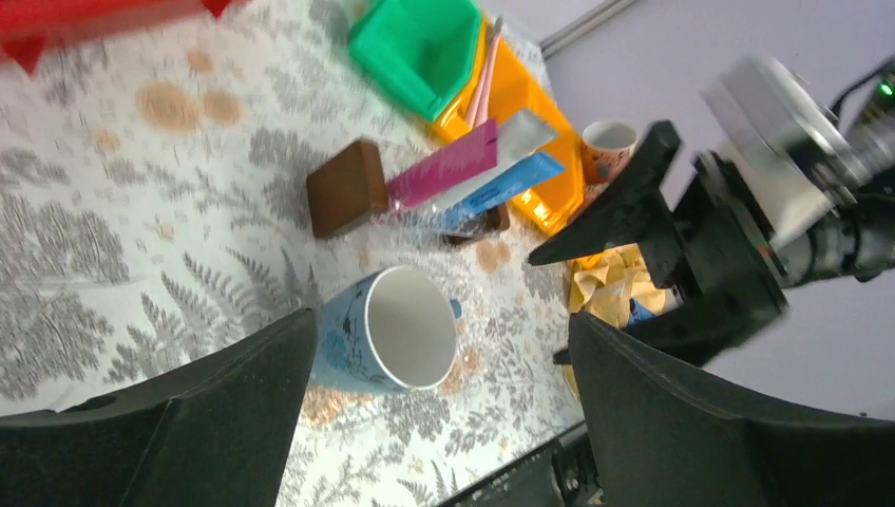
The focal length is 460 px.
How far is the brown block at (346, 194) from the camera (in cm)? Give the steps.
Physical size ≈ 6.2 cm
Endpoints: (338, 153), (353, 228)
Apparent size = √((353 − 338)² + (228 − 153)²) = 76 px
Depth = focal length × physical size / apparent size = 460 × 6.2 / 76 = 37.5 cm
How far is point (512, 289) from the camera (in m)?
0.590
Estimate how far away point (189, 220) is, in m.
0.310
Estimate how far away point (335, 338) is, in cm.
28.1
